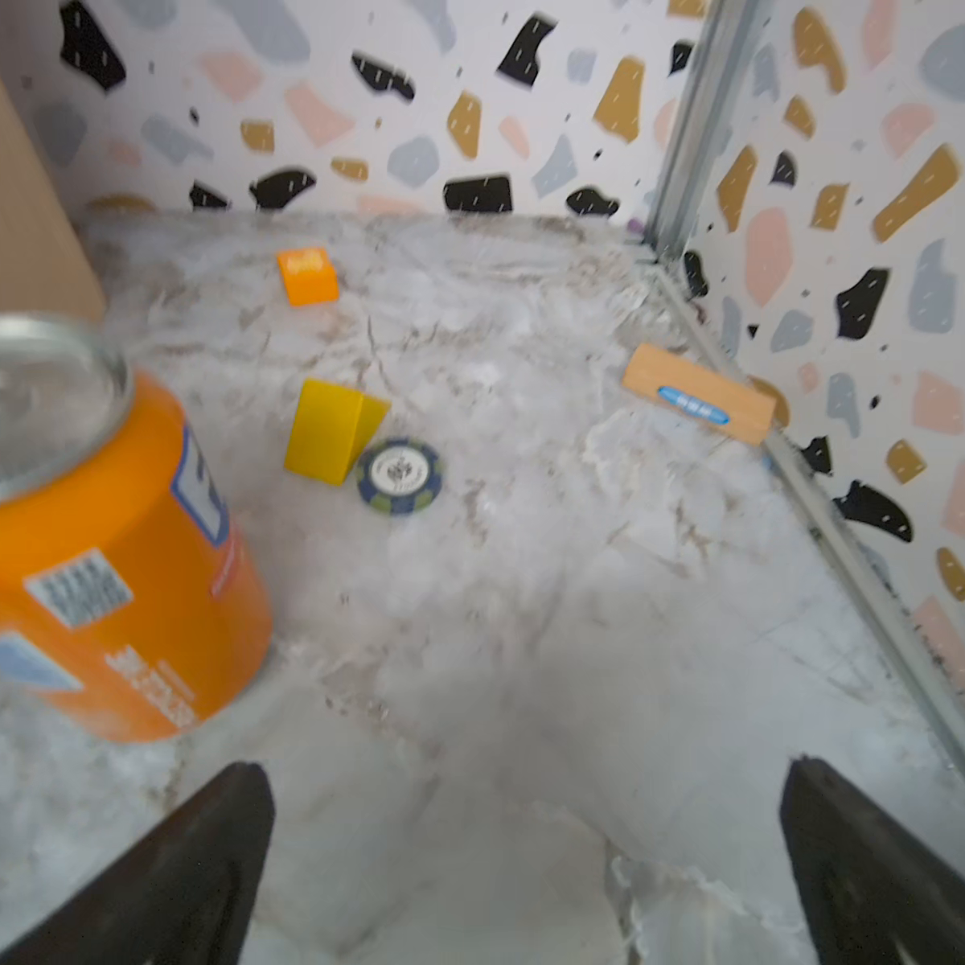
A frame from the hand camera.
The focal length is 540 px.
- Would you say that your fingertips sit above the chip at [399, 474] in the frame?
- no
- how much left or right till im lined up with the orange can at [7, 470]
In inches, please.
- 4.1 in left
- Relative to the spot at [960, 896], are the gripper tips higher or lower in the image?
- higher
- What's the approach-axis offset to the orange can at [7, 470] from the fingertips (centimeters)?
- 3.2 cm
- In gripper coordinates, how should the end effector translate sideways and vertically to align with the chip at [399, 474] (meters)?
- 0.064 m left, 0.025 m down
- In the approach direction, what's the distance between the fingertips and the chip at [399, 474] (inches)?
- 6.6 in
